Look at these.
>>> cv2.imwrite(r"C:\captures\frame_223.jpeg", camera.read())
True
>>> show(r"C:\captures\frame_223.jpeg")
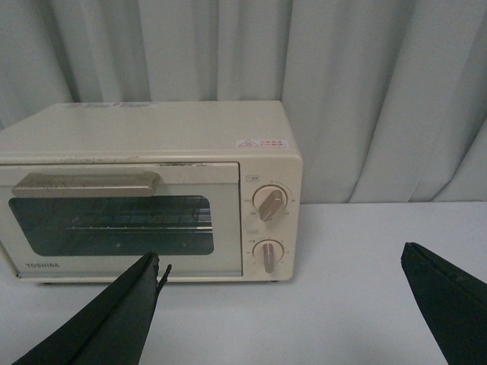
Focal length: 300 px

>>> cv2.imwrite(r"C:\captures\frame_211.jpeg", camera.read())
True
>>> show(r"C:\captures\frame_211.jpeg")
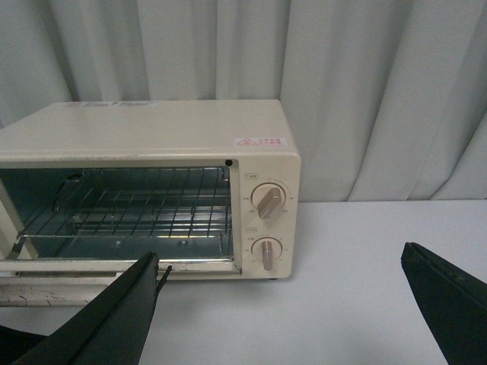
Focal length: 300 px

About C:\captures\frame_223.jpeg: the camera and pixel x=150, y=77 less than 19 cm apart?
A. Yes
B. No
B
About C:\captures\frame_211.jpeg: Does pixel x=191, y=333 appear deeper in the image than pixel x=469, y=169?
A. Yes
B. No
B
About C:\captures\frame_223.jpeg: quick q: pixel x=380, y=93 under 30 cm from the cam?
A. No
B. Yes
A
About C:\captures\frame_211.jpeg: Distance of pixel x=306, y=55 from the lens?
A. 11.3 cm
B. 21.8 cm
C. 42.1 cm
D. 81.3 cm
C
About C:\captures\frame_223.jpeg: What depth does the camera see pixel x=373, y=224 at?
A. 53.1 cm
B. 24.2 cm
A
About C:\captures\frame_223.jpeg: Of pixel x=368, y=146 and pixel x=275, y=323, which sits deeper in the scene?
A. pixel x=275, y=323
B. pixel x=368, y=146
B
